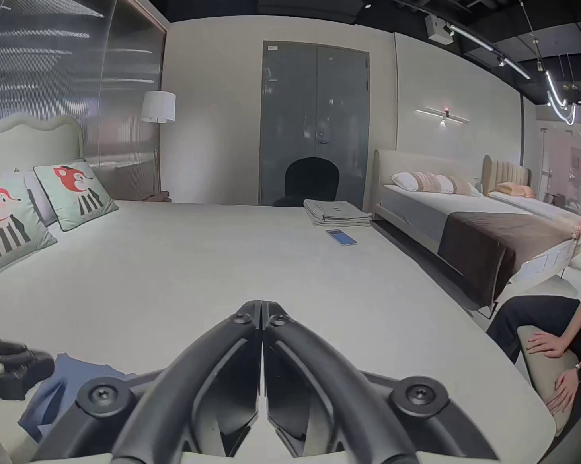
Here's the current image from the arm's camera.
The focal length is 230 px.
If you measured from the camera, how much farther would pixel (269,26) be than pixel (85,102) in centimeters? 101.8 centimetres
From this vantage point, how far off is pixel (152,239) in centimeters? 75.8 centimetres
Depth comparison between pixel (310,165) and pixel (201,252): which is farther? pixel (310,165)
is the camera less than 100 centimetres away from pixel (430,105)
(yes/no) no
Say the depth of pixel (280,223). I need it in centimeters. 106.1 centimetres
